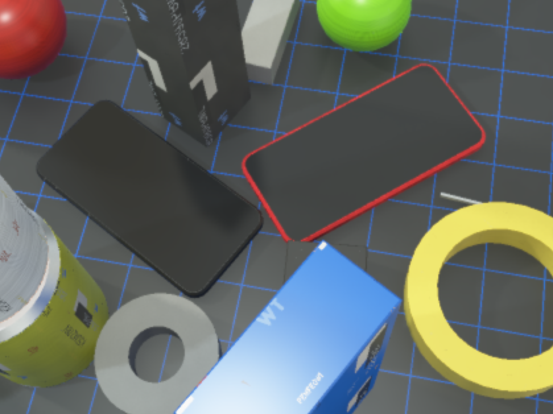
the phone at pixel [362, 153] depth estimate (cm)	51.7
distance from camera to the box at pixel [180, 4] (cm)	39.9
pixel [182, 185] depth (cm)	51.5
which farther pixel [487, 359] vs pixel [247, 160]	pixel [247, 160]
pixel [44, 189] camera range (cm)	52.7
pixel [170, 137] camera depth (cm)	53.7
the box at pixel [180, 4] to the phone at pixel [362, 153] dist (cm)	16.9
